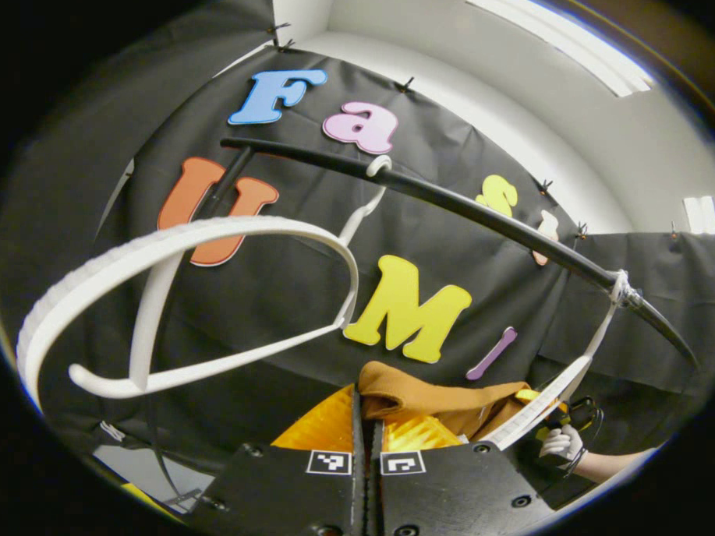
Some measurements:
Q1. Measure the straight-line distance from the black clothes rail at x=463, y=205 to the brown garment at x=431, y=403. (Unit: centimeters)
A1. 14.6 centimetres.

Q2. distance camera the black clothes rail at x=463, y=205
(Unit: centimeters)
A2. 16.3 centimetres.

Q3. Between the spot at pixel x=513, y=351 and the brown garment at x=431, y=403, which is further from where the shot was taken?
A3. The spot at pixel x=513, y=351.

